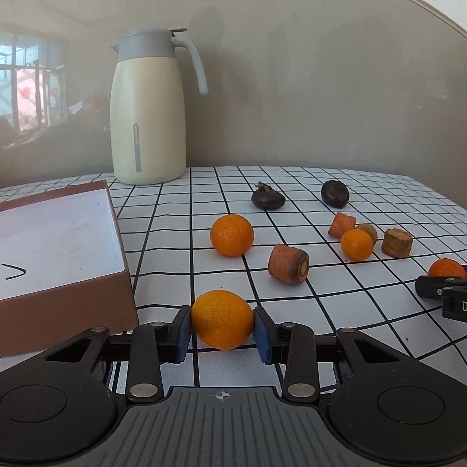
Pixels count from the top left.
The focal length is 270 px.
Which 3D move takes the carrot stub near x=288, y=264 to the cream thermos jug near x=148, y=111, stated as camera left/right, up/down and forward/back distances?
166 mm to the left, then 225 mm up, then 172 mm forward

In the photo, is the brown cardboard box near x=44, y=248 further right or further left than the small orange citrus near x=222, y=319?
Left

With the gripper camera view in mind, would the small orange citrus near x=222, y=319 be narrower than 20 mm? Answer yes or no.
No

camera-relative depth of the brown cardboard box near x=44, y=248 versus the small orange citrus near x=222, y=319: closer or farther?
Farther

Toward the brown cardboard box near x=44, y=248 in the image: is the cream thermos jug near x=148, y=111 moved up or down?
Down

Is the carrot stub near x=288, y=264 narrow enough for the fingers, given they open to 50 mm? Answer yes or no.
Yes

On screen, relative to the brown cardboard box near x=44, y=248, is the small orange citrus near x=222, y=319 up or down?
Down

